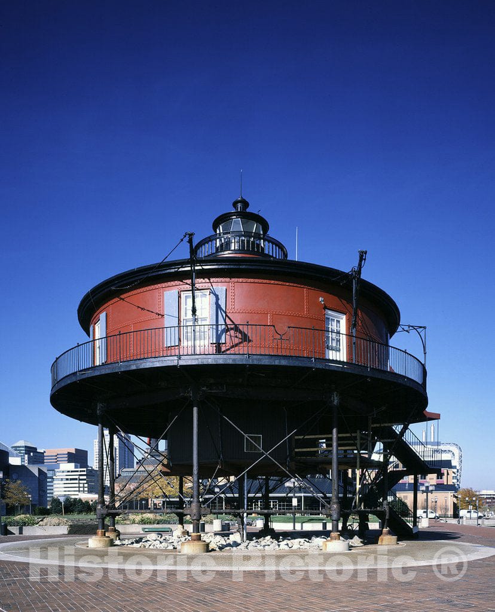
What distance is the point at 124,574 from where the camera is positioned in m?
14.4

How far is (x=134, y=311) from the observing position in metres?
22.5

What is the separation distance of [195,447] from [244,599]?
848 centimetres

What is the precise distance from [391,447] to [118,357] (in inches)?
414

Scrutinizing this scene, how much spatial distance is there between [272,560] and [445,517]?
5880cm

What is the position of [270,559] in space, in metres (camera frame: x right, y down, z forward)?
(0.60, 6.60, 16.97)

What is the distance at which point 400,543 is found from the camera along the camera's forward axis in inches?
901

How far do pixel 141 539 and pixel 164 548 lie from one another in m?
3.50

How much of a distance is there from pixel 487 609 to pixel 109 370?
13025 millimetres

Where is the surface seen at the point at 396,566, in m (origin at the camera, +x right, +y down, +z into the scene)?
(3.55, 6.23, 15.58)

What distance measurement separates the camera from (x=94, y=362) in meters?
23.3

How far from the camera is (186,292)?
71.2ft

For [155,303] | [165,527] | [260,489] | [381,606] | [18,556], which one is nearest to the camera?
[381,606]

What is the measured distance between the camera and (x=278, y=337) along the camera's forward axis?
68.8 feet

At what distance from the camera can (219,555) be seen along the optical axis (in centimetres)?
1780

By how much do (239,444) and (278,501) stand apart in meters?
42.7

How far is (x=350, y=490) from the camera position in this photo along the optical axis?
32.7 metres

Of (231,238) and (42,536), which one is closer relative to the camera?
(231,238)

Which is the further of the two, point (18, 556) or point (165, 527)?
point (165, 527)

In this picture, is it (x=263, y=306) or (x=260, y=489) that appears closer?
(x=263, y=306)

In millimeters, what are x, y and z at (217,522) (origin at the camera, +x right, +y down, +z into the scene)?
(-1543, 11300, 34031)

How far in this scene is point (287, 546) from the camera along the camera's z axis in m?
20.2

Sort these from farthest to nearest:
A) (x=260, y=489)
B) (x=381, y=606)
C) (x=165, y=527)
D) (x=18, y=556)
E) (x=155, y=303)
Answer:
1. (x=165, y=527)
2. (x=260, y=489)
3. (x=155, y=303)
4. (x=18, y=556)
5. (x=381, y=606)
